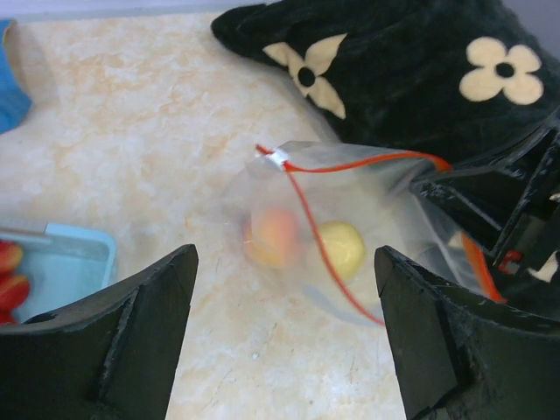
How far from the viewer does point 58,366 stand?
0.06m

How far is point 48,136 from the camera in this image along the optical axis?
1.415ft

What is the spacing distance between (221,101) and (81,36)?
21.9 cm

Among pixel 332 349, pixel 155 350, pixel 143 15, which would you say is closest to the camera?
pixel 155 350

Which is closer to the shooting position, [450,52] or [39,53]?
[450,52]

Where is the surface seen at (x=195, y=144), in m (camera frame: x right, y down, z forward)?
(-0.127, -0.094, 0.488)

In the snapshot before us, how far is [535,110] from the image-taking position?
0.41 m

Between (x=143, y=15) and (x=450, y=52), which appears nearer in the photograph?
(x=450, y=52)

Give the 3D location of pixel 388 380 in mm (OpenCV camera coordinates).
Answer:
(138, 226, 453)

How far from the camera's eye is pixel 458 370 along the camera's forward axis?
0.08 m

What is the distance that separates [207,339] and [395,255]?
33.8 cm

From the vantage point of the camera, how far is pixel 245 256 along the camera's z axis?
0.45 m

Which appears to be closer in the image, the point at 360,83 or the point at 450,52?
the point at 450,52

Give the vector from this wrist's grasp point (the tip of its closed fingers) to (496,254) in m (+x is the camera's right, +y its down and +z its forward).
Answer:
(0.137, 0.009, 0.070)

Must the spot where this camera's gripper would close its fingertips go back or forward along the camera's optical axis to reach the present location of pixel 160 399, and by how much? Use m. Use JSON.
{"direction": "back", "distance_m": 0.041}

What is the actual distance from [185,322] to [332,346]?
357mm

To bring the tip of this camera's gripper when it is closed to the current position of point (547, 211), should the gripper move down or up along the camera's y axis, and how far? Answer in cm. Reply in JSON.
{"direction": "up", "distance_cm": 1.9}

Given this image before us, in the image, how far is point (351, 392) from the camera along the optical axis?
43.4cm

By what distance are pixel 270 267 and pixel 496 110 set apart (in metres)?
0.34

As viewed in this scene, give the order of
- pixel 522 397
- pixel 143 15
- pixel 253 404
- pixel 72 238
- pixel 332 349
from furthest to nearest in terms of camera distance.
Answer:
pixel 143 15 → pixel 332 349 → pixel 253 404 → pixel 72 238 → pixel 522 397

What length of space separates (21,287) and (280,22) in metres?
0.45

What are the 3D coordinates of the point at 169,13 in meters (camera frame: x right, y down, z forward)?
(-0.189, -0.323, 0.555)

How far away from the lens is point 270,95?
0.56 meters

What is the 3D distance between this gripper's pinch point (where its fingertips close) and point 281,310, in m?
0.31

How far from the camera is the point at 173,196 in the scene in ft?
1.49

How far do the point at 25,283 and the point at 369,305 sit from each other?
41.4 cm

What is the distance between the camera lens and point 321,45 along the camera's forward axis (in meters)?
0.46
